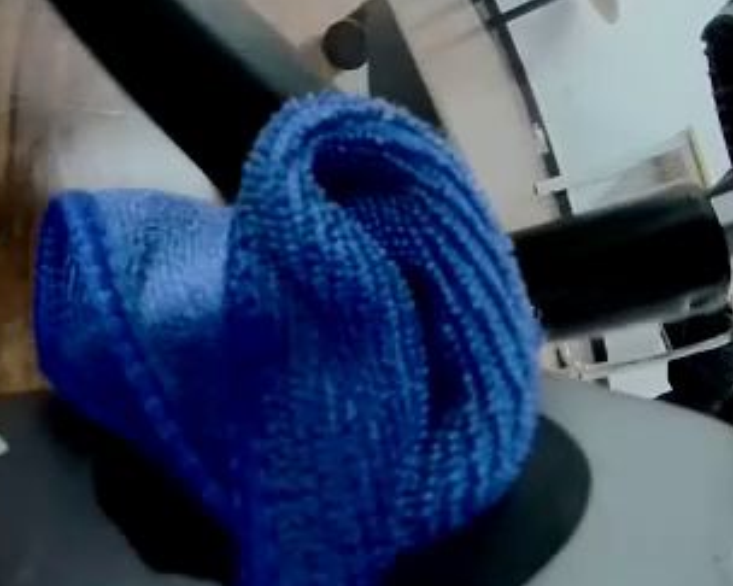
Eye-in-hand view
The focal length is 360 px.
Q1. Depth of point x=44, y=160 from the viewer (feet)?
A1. about 0.5 feet

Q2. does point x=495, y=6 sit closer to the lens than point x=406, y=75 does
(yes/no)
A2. no

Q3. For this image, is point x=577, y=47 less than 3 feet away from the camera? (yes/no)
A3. no

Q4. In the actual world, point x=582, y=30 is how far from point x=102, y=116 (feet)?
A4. about 8.7 feet

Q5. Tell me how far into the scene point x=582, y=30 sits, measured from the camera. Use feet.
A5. about 5.6 feet

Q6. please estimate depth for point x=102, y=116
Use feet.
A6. about 0.5 feet

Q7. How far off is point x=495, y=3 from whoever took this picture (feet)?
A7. about 5.8 feet

